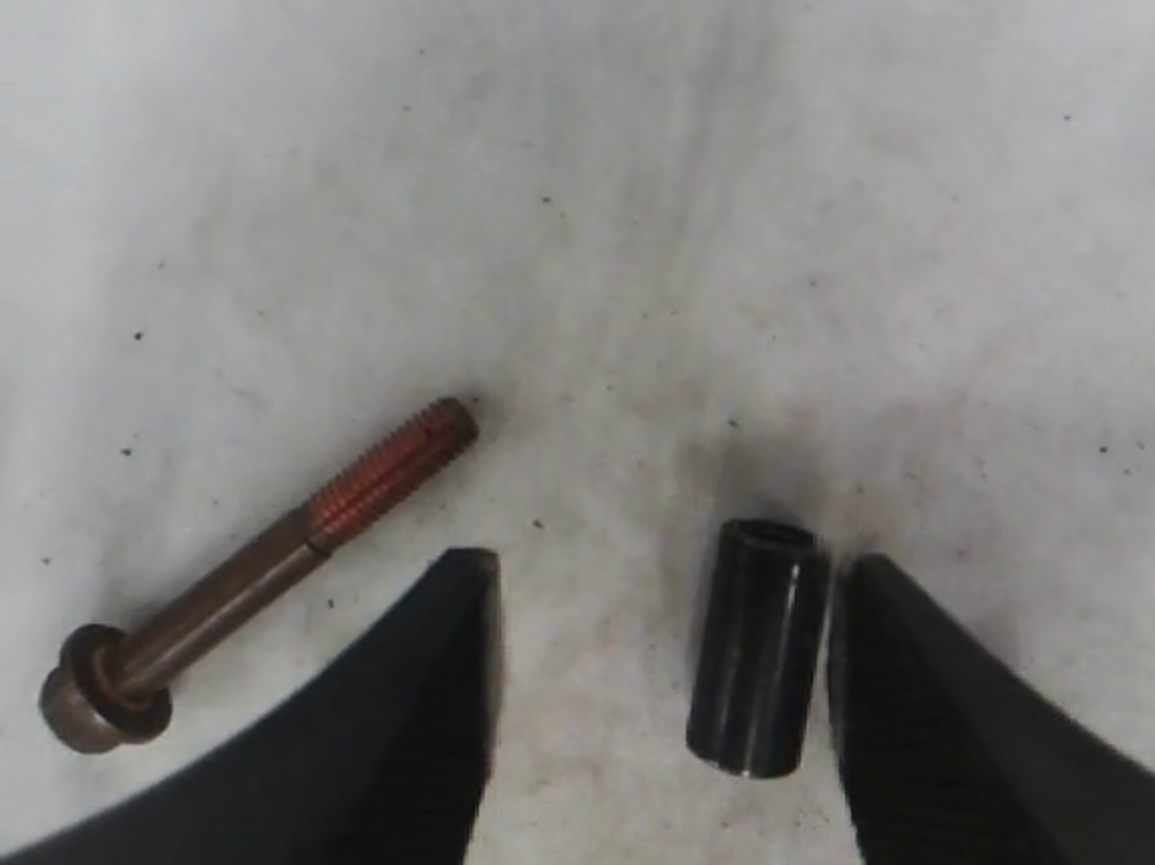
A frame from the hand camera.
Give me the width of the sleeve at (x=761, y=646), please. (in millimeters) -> 18 millimeters
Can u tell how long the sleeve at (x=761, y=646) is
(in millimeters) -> 37 millimeters
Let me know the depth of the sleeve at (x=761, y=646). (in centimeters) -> 15.0 centimeters
